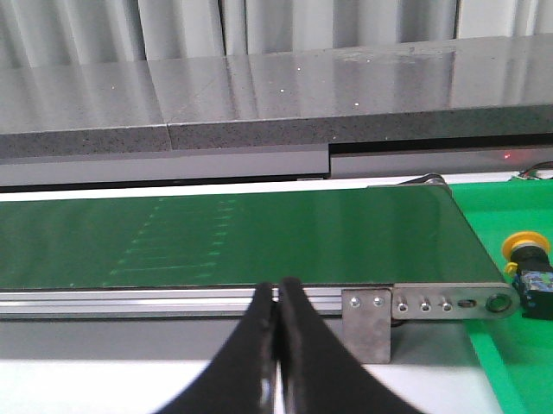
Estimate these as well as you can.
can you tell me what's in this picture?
a flat dark green surface with a metal edge sits in front of a grey speckled slab, with a small yellow and black object off to the right and a blurry dark shape in the foreground.

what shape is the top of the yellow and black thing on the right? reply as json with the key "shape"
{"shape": "round"}

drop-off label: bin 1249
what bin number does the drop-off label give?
the label says bin 1249.

Estimate the camera's range to the green tray near (518, 354). (Unit: centimeters) Leave out the unit.
31.4

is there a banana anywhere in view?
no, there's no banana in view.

In this picture, how far from the camera is the green belt near (260, 234) (centimeters)? Leave out the unit.
36.5

